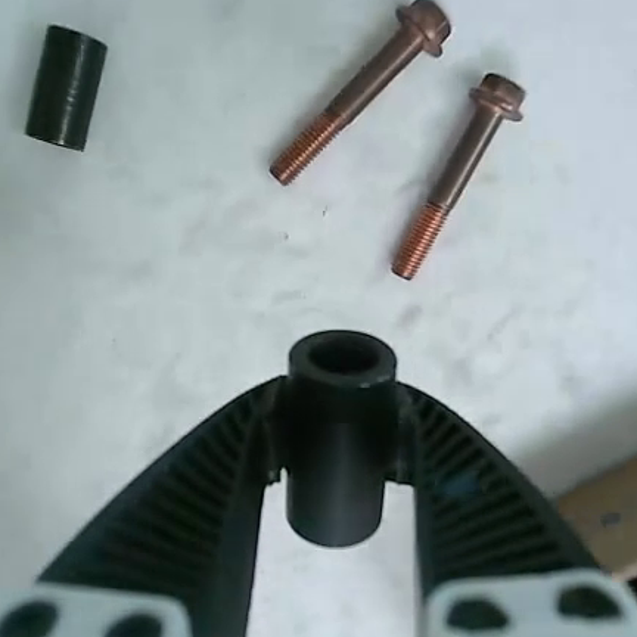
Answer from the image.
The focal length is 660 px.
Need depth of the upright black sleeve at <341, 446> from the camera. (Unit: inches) Looks like 5 inches.
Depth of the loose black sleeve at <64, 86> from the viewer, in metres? Approximately 0.20 metres.
